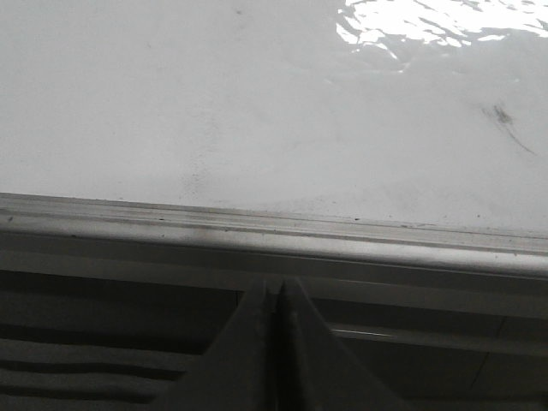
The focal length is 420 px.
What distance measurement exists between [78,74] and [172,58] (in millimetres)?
52

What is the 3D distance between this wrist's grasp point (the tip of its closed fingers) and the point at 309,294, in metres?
0.11

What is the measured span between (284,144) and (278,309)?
0.13 metres

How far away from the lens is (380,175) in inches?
8.34

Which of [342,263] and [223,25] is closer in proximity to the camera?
[342,263]

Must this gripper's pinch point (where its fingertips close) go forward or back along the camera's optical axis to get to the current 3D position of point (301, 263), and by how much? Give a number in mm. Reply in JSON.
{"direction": "forward", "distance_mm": 93}

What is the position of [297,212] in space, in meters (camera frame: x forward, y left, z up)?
(0.213, -0.012, -0.012)

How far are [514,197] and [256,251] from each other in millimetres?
127

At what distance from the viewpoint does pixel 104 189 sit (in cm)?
22.1

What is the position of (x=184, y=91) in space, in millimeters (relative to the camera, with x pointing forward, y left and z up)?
(224, 48, 52)

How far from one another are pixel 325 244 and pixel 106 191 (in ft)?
0.38

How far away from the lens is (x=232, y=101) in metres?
0.22

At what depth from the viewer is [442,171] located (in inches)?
8.25

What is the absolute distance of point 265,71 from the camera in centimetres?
22.2

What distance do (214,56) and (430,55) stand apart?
4.40 inches

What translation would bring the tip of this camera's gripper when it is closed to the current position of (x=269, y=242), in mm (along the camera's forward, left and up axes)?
(90, 2, 6)

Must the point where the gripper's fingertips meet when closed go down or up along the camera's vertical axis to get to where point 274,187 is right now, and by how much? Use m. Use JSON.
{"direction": "up", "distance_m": 0.034}

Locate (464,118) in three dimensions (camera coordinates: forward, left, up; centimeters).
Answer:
(21.2, -9.5, 3.5)

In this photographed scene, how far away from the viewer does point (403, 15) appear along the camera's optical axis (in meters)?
0.22

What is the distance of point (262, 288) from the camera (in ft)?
0.34

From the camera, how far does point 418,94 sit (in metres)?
0.21

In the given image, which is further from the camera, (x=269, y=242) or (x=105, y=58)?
(x=105, y=58)

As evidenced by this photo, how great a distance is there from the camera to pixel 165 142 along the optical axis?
0.22 metres

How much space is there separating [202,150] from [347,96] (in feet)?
0.26
